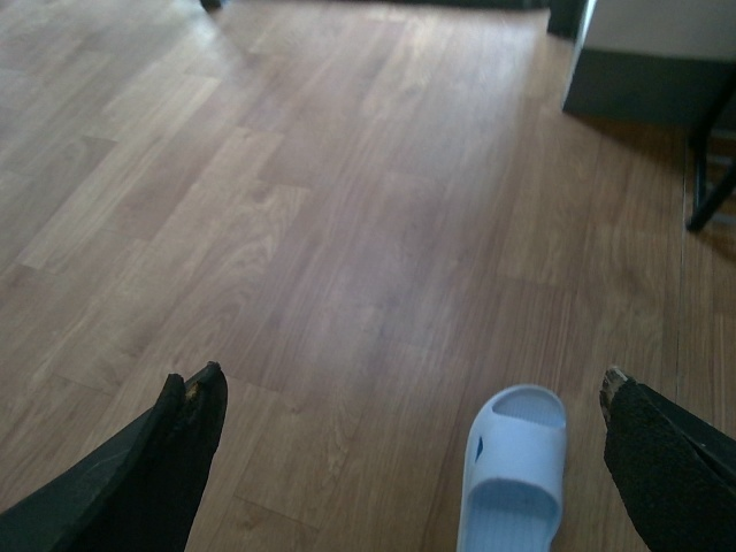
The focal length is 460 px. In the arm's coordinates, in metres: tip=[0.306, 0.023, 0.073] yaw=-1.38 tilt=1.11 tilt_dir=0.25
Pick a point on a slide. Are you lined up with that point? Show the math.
Slide: pixel (518, 466)
Going straight down, the gripper lands at: (419, 539)
Error right in the image ≈ 0.088 m
Error up in the image ≈ 0.049 m
Image right, in the arm's axes = (cos(yaw), sin(yaw)) = (cos(-1.38), sin(-1.38)) = (0.190, -0.982)
Image up, in the arm's axes = (-sin(yaw), cos(yaw)) = (0.982, 0.190)
Move = error right · image right + error up · image up = 0.088 · (0.190, -0.982) + 0.049 · (0.982, 0.190) = (0.065, -0.077) m
Target = tip + move = (0.306, 0.023) + (0.065, -0.077) = (0.371, -0.054) m
Length of the move = √(0.065² + (-0.077)²) = 0.101 m
Lined up (within 0.02 m)? 0.101 ≥ 0.02, so no
